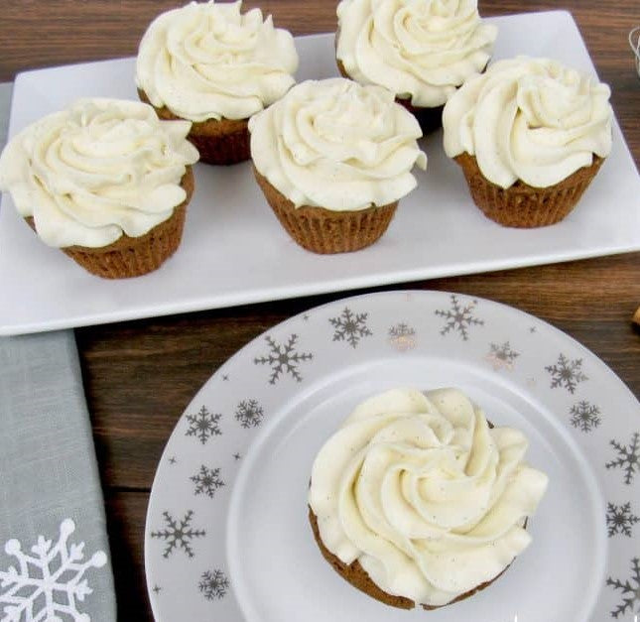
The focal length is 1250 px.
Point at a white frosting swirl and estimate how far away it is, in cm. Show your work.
Location: (424, 494)
Edges: (315, 462), (523, 522)
Apparent size = √((523 − 315)² + (522 − 462)²) = 216 px
Physical size ≈ 7.1 cm
Distance from the camera = focal length × physical size ÷ apparent size = 1250 × 7.1 ÷ 216 = 41.1 cm
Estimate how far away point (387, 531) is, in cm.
40.5
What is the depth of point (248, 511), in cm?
44.8
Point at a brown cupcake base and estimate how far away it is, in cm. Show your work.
Location: (368, 583)
Edges: (320, 552), (463, 599)
Apparent size = √((463 − 320)² + (599 − 552)²) = 151 px
Physical size ≈ 5.0 cm
Distance from the camera = focal length × physical size ÷ apparent size = 1250 × 5.0 ÷ 151 = 41.4 cm
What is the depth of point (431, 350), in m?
0.47
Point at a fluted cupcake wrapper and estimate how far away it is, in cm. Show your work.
Location: (135, 248)
Edges: (85, 268), (185, 216)
Apparent size = √((185 − 85)² + (268 − 216)²) = 113 px
Physical size ≈ 4.4 cm
Distance from the camera = focal length × physical size ÷ apparent size = 1250 × 4.4 ÷ 113 = 48.7 cm
